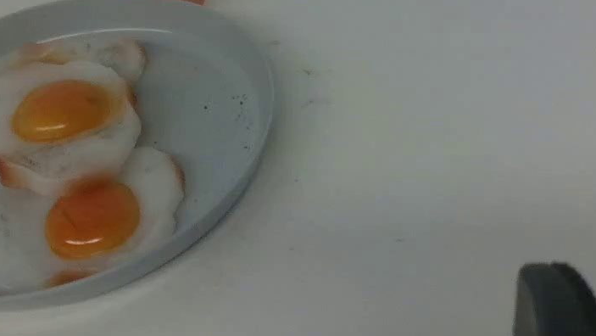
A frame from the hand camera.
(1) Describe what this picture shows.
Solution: A round grey dish holding fried eggs sits at the left of a mostly bare white surface, with part of a dark object at the lower right edge.
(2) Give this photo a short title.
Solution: Fried eggs on a grey plate
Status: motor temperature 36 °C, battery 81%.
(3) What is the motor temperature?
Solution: The motor temperature is 36 °C.
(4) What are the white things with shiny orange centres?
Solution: They look like fried eggs, sunny side up.
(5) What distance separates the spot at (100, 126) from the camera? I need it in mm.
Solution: 324 mm.
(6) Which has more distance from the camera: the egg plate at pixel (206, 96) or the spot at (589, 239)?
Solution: Looks like the egg plate at pixel (206, 96).
